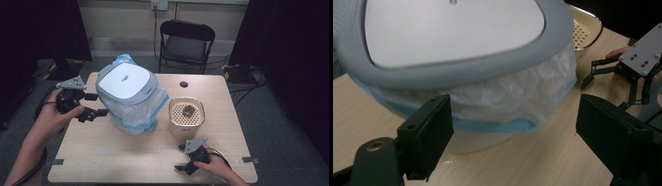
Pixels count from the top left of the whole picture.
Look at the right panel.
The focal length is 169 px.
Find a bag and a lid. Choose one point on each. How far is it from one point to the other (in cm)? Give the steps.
Bag: pixel (507, 101), depth ≈ 14.3 cm
Lid: pixel (449, 31), depth ≈ 14.1 cm
Offset across the image ≈ 7.6 cm
Depth offset = 14.3 - 14.1 = 0.2 cm
Total distance = √(offset across the image² + depth offset²) = √(7.6² + 0.2²) = 7.6 cm
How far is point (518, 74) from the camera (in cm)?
13.3
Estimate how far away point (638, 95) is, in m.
0.374
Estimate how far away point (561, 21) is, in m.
0.155
